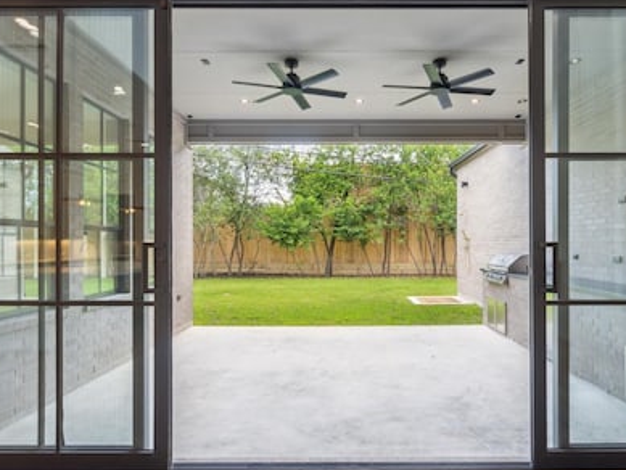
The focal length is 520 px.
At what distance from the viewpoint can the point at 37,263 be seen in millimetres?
2637

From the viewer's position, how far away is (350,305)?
998cm

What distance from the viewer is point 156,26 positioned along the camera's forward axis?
2.57 meters

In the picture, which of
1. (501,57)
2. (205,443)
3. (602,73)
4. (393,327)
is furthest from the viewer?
(393,327)

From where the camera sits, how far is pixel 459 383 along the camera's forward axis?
4415 millimetres

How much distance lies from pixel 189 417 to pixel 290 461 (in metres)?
1.18

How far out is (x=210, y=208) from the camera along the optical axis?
13.4 m

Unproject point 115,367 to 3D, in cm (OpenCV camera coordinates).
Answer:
(-97, 65, 262)

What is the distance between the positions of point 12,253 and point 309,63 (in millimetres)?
3442

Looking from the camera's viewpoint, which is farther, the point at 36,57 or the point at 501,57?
the point at 501,57

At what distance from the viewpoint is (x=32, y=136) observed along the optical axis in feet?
8.60

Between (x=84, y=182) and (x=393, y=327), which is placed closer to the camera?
(x=84, y=182)

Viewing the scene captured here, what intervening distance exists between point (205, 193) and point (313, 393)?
10.0 meters

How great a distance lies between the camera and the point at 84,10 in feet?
8.49

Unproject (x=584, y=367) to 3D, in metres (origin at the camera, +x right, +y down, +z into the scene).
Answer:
(1.33, 0.65, 2.52)

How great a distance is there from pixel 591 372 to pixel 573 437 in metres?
0.32

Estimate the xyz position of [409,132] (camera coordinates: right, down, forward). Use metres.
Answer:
(1.38, -1.46, 7.37)

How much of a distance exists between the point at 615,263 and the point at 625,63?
3.24 ft

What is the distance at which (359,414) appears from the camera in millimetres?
3646

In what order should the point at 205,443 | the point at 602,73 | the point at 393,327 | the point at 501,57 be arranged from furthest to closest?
1. the point at 393,327
2. the point at 501,57
3. the point at 205,443
4. the point at 602,73

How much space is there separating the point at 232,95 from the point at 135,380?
428 cm

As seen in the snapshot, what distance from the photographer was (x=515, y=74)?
5.42 meters

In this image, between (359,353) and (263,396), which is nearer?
(263,396)
